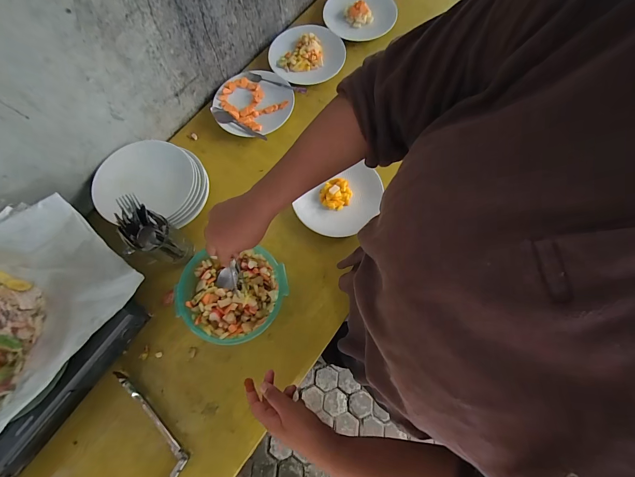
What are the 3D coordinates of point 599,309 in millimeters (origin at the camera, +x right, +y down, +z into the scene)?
(128, 32, 134)

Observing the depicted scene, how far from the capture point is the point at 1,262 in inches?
19.55

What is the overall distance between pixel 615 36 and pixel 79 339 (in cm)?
68.8

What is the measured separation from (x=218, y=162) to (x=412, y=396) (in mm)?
664

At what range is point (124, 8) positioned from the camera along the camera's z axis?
0.50 meters

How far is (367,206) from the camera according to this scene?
63.5 centimetres

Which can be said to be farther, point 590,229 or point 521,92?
point 521,92

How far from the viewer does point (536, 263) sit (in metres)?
0.16

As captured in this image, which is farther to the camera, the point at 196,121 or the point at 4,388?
the point at 196,121

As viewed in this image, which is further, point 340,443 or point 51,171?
point 51,171

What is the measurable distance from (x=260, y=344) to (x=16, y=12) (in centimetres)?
61.9

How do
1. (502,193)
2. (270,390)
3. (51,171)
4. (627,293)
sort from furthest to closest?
1. (51,171)
2. (270,390)
3. (502,193)
4. (627,293)

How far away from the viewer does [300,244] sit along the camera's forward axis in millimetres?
639

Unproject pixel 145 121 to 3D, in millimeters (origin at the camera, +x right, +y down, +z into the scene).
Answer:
(-385, -263, 665)

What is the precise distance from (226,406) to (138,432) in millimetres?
167

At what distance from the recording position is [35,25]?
42.2 cm

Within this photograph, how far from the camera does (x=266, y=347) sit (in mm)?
587

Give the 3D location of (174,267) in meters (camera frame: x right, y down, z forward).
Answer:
(-0.295, 0.059, 0.611)

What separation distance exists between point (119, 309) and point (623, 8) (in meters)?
0.67

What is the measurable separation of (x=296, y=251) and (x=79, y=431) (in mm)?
519

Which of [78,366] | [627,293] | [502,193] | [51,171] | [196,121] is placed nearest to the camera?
[627,293]

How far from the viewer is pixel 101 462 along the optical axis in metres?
0.53

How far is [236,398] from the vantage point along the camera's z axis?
21.95 inches
